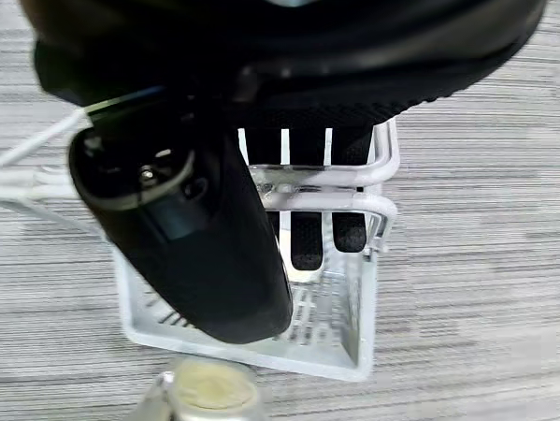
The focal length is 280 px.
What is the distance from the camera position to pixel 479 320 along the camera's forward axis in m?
0.586

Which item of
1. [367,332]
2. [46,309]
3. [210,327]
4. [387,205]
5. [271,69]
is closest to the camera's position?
[271,69]

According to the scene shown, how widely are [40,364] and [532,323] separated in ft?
3.260

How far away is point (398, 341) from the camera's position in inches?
22.26

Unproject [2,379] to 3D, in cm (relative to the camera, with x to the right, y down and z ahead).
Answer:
(-50.4, 30.7, 50.3)

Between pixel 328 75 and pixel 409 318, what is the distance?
64.0cm

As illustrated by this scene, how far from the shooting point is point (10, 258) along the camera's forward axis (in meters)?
0.550

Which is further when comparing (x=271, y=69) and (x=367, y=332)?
(x=367, y=332)

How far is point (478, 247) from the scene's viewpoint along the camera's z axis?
624 millimetres

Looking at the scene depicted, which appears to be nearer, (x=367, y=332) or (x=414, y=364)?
(x=367, y=332)

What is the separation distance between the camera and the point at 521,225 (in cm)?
64.4

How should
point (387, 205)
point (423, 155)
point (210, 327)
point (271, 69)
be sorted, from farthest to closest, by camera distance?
point (423, 155) → point (387, 205) → point (210, 327) → point (271, 69)

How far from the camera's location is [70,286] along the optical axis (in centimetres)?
54.7

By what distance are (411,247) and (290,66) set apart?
0.642 meters

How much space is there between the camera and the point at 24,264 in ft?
1.803

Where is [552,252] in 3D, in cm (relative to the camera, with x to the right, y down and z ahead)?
(63.6, 9.7, 63.5)

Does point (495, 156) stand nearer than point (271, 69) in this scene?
No

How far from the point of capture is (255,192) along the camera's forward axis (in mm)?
65

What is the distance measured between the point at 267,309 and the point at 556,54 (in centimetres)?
115.3

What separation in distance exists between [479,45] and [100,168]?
6.5cm

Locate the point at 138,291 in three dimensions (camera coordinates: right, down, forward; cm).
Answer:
(-14.0, 8.0, 28.1)

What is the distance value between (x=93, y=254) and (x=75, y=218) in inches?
3.31

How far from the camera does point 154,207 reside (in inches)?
1.76
